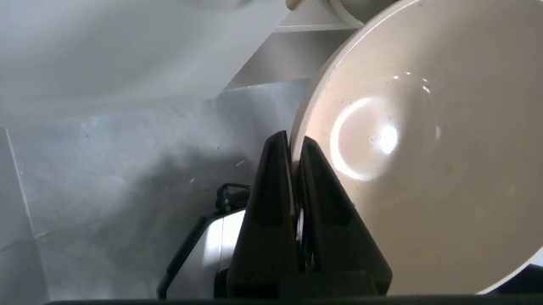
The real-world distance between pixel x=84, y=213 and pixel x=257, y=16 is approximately 60.5 centimetres.
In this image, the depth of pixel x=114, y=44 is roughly 24.6 centimetres.
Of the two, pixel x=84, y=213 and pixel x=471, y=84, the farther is pixel x=84, y=213.
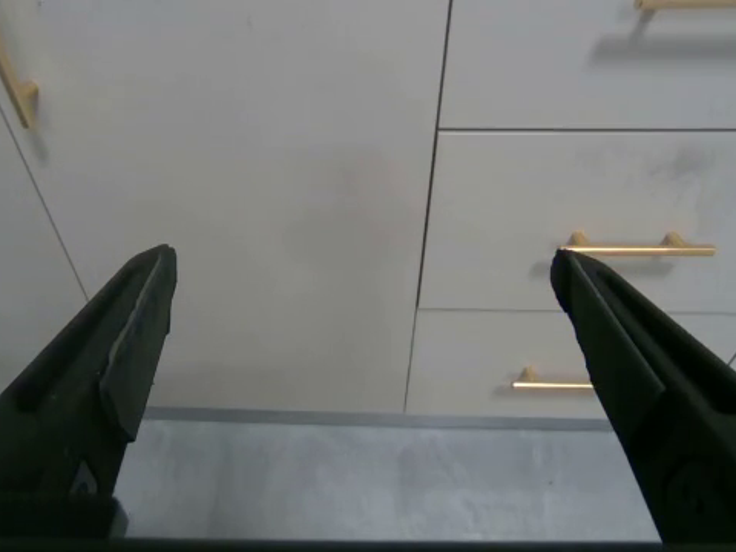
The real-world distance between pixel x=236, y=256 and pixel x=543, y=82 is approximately 33.2 centimetres.
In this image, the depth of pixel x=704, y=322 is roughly 61.0 centimetres.
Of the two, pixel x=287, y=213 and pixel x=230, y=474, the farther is pixel x=230, y=474.
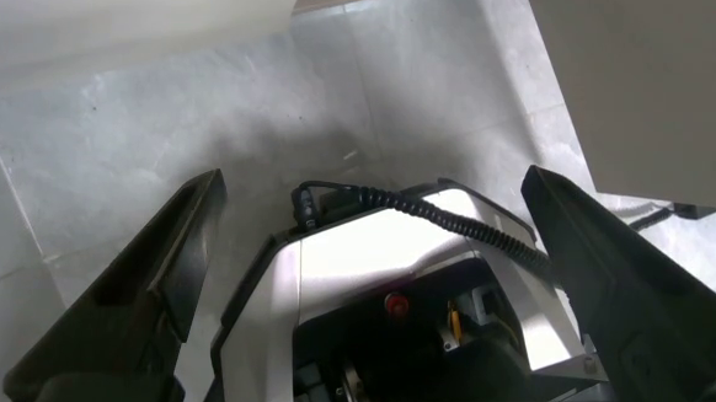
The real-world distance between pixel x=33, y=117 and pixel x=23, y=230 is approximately 16.4 centimetres.
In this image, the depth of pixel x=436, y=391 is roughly 47.3 centimetres.
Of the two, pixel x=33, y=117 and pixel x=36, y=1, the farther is pixel x=33, y=117.
